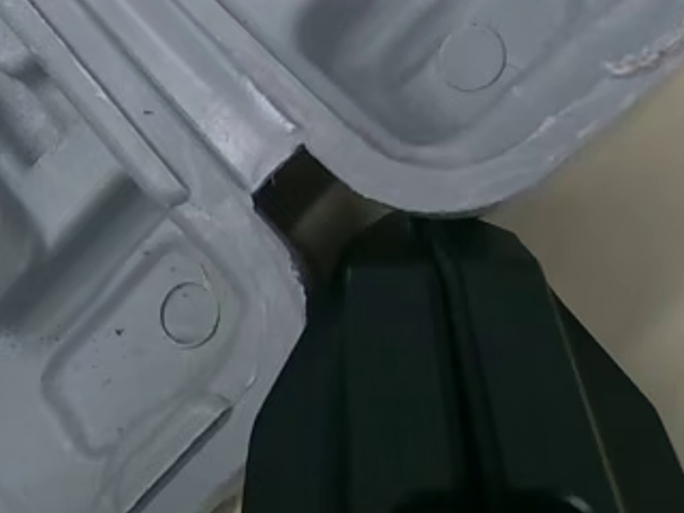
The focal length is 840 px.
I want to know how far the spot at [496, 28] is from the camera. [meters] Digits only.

0.101

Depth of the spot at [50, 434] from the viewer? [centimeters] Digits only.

10.5

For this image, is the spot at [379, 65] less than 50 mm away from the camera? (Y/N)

N

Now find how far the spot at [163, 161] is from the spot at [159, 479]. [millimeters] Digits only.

34

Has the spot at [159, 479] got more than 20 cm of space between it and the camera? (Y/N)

N

